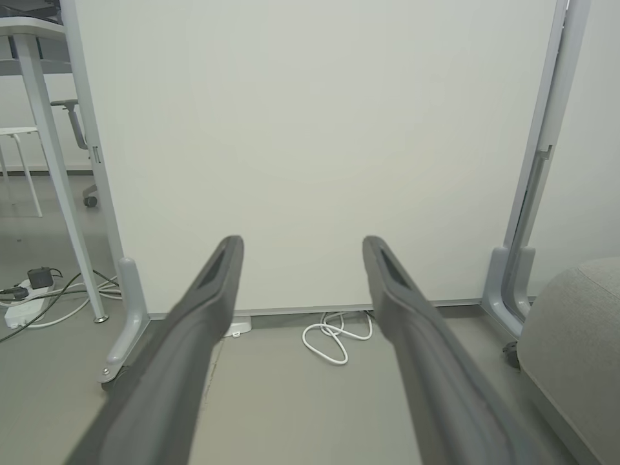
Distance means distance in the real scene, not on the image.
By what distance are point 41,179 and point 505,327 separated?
3.389 m

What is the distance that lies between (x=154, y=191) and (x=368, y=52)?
0.550 m

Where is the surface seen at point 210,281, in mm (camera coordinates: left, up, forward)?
(27, -13, 85)

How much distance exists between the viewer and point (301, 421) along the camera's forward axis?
640 mm

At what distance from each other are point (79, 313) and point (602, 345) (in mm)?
1243

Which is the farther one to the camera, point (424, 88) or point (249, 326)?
point (249, 326)

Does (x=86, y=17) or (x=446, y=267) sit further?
(x=446, y=267)

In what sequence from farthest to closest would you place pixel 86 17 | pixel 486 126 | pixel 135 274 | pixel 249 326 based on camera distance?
pixel 249 326, pixel 135 274, pixel 486 126, pixel 86 17

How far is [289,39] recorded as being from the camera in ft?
1.979

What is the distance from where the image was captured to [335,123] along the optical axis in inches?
26.46

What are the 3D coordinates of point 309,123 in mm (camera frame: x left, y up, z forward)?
(1, 235, 668)

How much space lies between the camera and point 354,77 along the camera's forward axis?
0.637 m

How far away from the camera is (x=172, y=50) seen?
1.966 feet

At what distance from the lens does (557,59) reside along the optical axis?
2.133ft

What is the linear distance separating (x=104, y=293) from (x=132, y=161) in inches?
23.76

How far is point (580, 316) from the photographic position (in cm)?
48.2

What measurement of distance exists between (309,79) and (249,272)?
0.471m

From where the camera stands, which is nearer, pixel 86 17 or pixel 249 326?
pixel 86 17

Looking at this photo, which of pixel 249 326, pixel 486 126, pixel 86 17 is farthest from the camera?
pixel 249 326

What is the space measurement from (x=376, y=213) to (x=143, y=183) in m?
0.541

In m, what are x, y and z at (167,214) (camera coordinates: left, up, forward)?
(0.330, 0.041, 0.732)

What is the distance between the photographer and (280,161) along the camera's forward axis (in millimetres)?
697

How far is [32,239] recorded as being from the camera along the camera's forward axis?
1527mm
